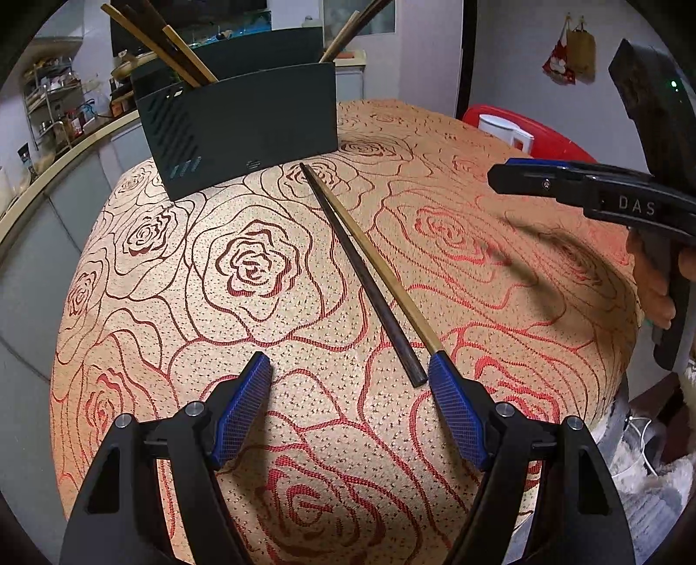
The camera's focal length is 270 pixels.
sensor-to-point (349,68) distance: 87.4 cm.
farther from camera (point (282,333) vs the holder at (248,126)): The holder at (248,126).
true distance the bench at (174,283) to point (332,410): 13.9 cm.
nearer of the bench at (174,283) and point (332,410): Point (332,410).
